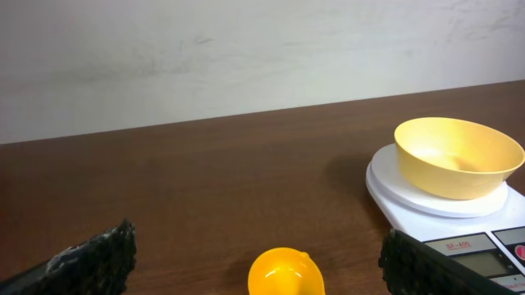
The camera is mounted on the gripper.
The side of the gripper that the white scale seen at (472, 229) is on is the right.
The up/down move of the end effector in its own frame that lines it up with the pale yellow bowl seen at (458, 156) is 8 cm down.
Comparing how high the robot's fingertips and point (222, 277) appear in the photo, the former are higher.
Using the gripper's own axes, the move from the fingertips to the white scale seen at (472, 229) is 21 cm right, 12 cm down and 13 cm forward.
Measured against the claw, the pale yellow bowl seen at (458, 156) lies right.
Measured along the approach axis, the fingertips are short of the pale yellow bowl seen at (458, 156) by 22 cm.
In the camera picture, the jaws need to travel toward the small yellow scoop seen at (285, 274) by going down.
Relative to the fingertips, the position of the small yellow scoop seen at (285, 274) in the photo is lower.
